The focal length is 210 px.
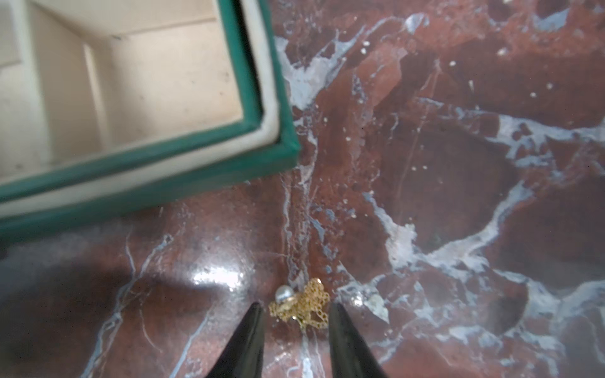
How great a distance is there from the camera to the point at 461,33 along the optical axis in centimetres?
10.9

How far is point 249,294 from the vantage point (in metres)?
0.113

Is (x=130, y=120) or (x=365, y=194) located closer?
(x=130, y=120)

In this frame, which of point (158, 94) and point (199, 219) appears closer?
point (158, 94)

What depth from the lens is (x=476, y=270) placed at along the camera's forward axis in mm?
113

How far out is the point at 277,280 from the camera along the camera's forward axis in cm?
11.3

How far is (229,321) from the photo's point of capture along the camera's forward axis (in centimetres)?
11.4

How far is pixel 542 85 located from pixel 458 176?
6.1cm

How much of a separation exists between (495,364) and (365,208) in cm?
10.7

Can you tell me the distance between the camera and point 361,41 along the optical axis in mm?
109

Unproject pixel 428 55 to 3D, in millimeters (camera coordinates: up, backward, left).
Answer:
(65, -109, -69)

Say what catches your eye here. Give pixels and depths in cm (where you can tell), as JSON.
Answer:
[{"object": "jewelry chain", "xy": [300, 305]}, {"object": "small pearl-like pendant", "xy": [283, 293], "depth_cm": 11.3}]

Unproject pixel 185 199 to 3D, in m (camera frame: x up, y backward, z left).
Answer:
(-0.004, -0.111, 0.057)

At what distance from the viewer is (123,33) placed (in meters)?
0.065

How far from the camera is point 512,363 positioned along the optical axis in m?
0.115

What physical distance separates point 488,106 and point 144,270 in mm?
198

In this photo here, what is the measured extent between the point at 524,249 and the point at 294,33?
0.528 feet
